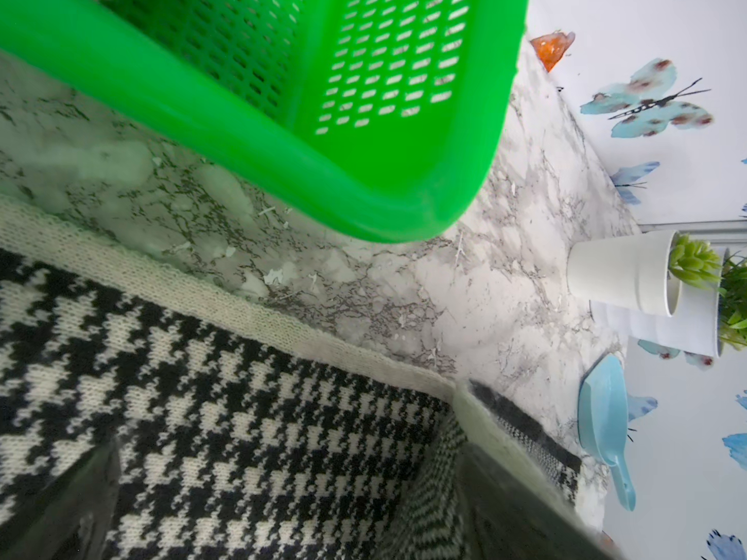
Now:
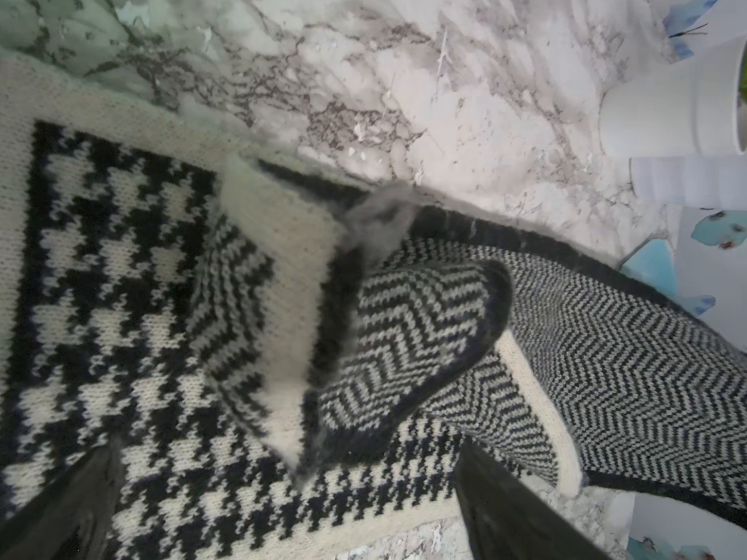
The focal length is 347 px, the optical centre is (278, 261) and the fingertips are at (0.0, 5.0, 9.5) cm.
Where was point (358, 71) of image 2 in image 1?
[403, 278]
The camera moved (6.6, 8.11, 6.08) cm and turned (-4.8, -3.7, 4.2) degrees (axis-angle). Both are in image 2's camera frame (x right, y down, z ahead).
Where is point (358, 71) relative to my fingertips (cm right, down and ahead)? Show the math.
Same point in image 1: (403, 278)
Lens distortion: small, but non-square pixels can throw off triangulation
Estimated depth ≈ 19.1 cm
Right of the camera ≈ 4.4 cm
Down from the camera ≈ -9.8 cm
From the fingertips = (right, down, depth) - fingertips = (4.4, -9.8, 19.1) - (0.0, 5.0, 9.5) = (4.4, -14.8, 9.6) cm
Would the fingertips close on that exact spot? no
